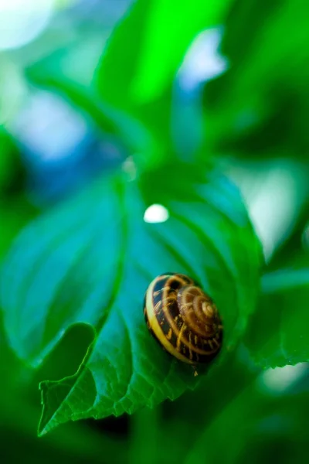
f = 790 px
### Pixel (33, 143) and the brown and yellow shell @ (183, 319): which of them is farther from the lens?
pixel (33, 143)

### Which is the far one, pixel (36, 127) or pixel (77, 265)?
pixel (36, 127)

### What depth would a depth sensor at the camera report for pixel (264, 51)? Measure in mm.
203

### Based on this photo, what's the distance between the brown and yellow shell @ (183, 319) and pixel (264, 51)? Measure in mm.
72

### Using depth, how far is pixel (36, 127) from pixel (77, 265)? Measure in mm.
83

